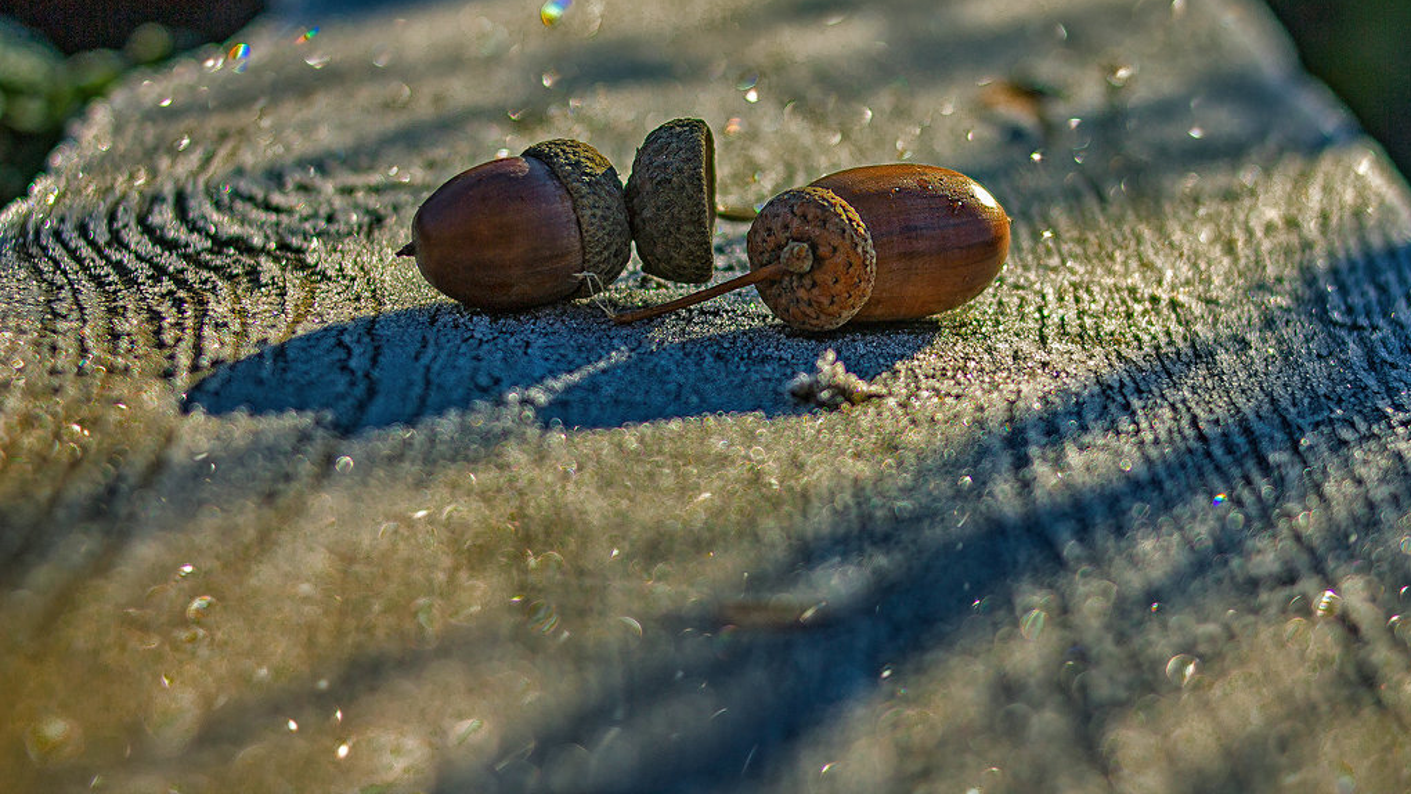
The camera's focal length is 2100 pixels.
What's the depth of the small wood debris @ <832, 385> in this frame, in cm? 20.1 cm
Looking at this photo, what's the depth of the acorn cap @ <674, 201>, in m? 0.221 m
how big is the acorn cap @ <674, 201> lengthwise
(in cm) 1.7 cm
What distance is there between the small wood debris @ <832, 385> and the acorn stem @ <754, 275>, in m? 0.018 m
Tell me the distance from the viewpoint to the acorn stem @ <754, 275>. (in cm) 21.4 cm
